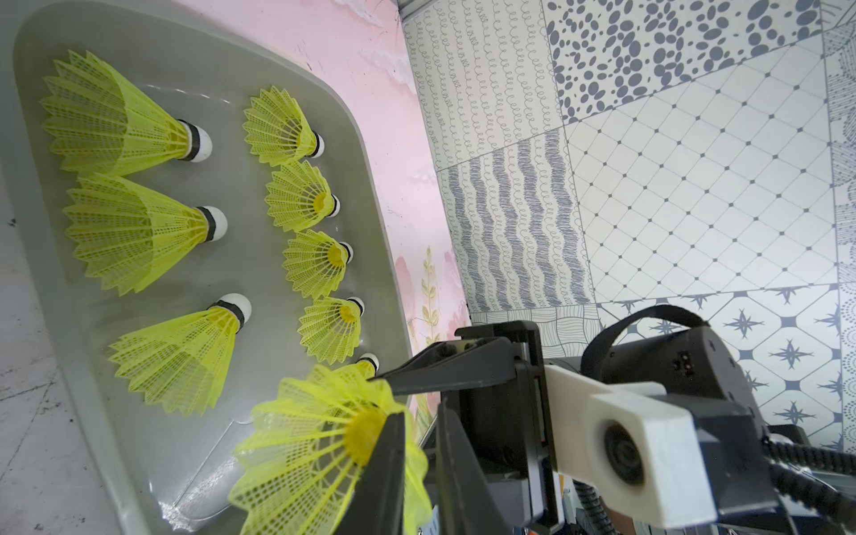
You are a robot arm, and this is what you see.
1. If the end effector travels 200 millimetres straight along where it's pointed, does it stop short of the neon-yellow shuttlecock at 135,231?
no
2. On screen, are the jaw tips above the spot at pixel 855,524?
yes
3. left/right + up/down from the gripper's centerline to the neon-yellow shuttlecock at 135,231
left by 169 millimetres; up by 22 millimetres
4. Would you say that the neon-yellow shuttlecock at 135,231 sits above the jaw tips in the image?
yes
